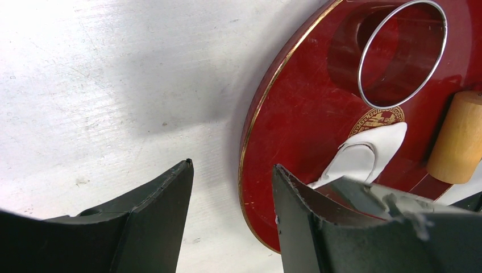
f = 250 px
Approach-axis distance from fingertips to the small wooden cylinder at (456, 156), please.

~6.8 centimeters

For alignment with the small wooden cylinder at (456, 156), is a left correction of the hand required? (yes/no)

no

